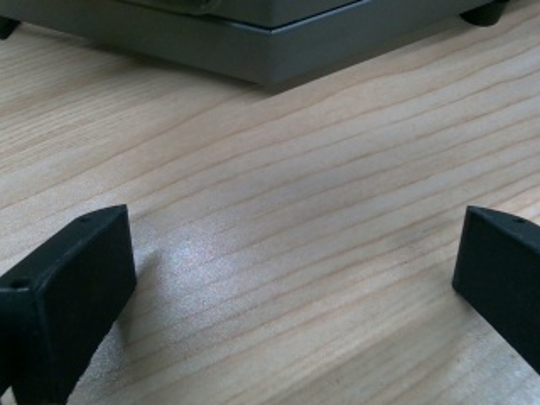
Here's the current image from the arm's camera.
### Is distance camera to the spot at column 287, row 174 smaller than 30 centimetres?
Yes

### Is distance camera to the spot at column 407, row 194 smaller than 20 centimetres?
Yes

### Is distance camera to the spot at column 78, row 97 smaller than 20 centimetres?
Yes

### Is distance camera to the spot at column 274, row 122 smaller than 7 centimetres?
No

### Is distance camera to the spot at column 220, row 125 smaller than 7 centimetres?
No

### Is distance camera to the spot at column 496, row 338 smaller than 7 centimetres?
No

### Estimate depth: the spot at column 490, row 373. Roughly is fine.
9 centimetres

